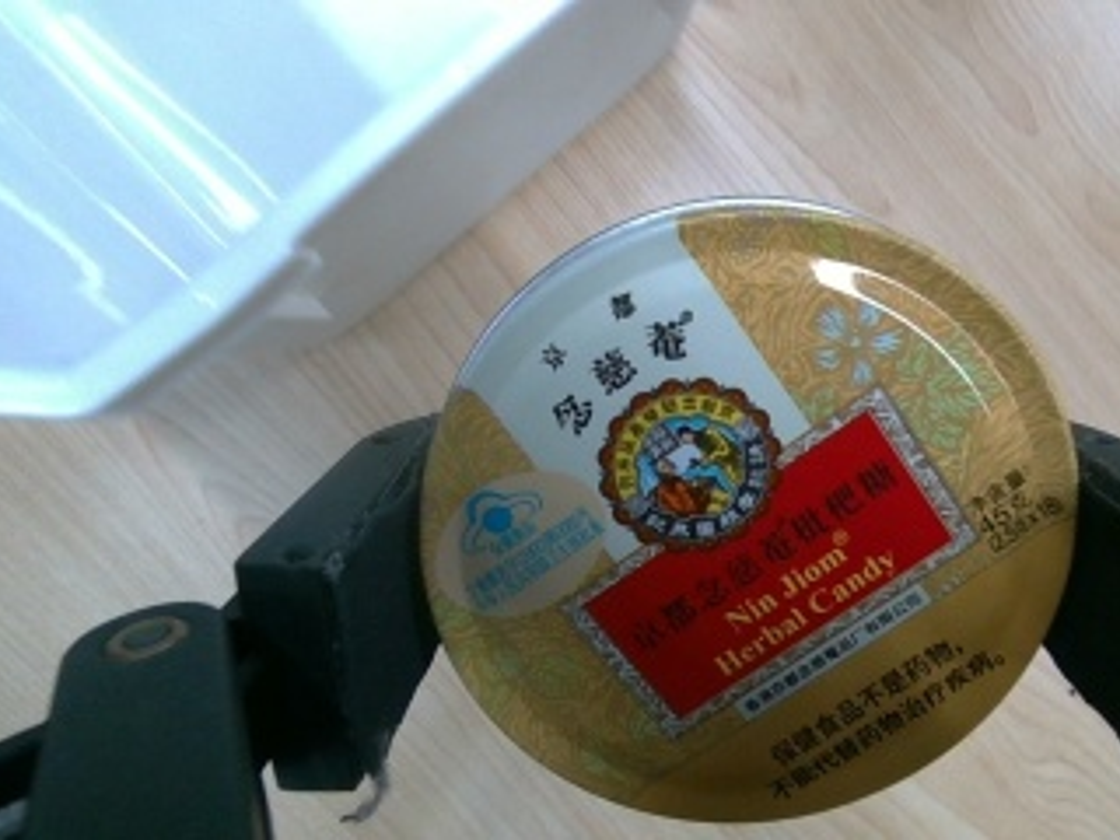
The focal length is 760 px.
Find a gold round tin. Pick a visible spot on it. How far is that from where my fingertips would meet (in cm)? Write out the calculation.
Where the fingertips would meet: at (730, 463), depth ≈ 11.2 cm
Gold round tin: at (747, 530), depth ≈ 6.9 cm
Ahead = object depth − fingertip depth = 6.9 − 11.2 = -4.3 cm
Right of the fingertips ≈ -0.2 cm
Down from the fingertips ≈ 0.4 cm
Straight-line distance = √(ahead² + right² + down²) = √((-4.3)² + (-0.2)² + 0.4²) = 4.3 cm
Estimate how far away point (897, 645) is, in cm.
7.3
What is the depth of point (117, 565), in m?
0.233
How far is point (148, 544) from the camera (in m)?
0.234
